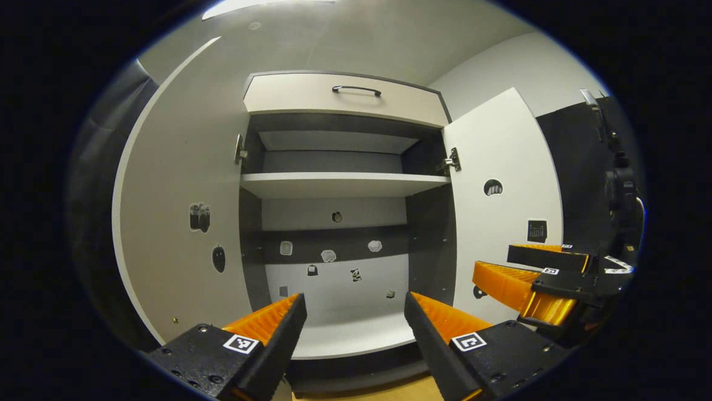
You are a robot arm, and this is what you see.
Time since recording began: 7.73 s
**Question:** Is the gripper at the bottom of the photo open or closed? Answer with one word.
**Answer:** Open

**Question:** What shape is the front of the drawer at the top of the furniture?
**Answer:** The drawer front is a wide rectangle, which looks slightly curved through the lens.

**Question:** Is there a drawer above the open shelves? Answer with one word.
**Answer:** Yes

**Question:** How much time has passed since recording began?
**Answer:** 7.73 seconds have passed since recording began.

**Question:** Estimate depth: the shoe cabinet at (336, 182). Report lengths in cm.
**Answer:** 40.4

